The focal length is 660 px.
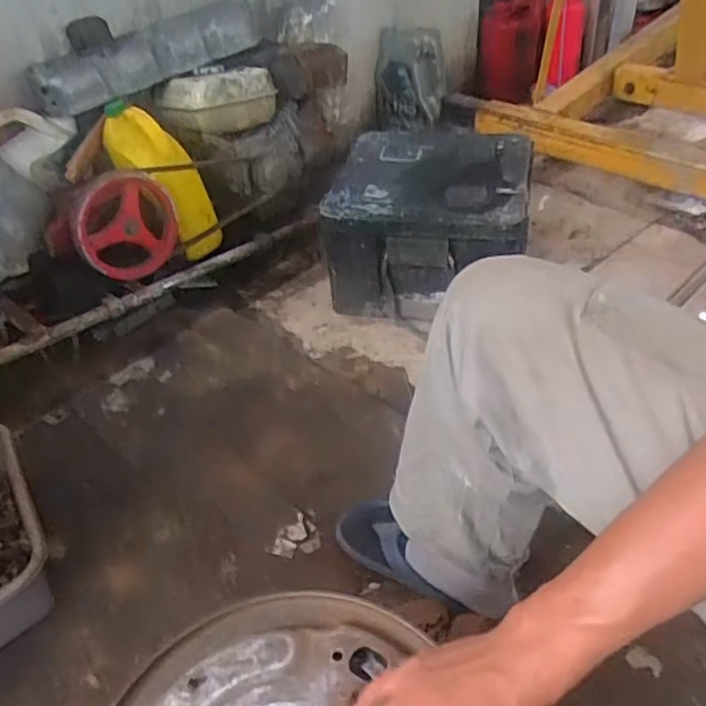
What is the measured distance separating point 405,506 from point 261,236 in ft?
2.779

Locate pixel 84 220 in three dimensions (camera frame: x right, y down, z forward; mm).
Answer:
(-445, -219, 1096)

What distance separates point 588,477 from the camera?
1.584ft

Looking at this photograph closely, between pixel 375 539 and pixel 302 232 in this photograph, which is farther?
pixel 302 232

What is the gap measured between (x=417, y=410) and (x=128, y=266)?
2.397 ft

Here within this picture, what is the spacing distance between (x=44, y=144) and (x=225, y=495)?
2.426 ft

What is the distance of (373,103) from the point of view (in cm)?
174.5

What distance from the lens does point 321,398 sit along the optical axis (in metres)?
1.153

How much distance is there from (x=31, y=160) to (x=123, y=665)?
0.899 metres

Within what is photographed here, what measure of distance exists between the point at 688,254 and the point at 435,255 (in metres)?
0.557

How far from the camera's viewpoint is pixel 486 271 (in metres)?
0.517

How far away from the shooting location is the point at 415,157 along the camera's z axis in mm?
1376

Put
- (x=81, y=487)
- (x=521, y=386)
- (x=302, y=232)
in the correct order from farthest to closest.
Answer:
(x=302, y=232), (x=81, y=487), (x=521, y=386)

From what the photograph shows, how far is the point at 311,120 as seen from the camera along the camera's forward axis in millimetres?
1413

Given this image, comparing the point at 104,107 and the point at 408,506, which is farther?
the point at 104,107

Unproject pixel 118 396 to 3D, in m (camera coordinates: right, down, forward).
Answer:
(-0.420, 0.078, 1.185)

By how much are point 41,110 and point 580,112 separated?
130.8cm

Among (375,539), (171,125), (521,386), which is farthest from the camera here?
(171,125)

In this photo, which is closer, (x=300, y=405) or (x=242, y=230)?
(x=300, y=405)

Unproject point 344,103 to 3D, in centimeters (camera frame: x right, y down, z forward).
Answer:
(-2.2, -65.0, 172.4)

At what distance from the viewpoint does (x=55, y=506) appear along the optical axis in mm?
975

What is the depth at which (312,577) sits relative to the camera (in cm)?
89.4

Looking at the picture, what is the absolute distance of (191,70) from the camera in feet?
4.276
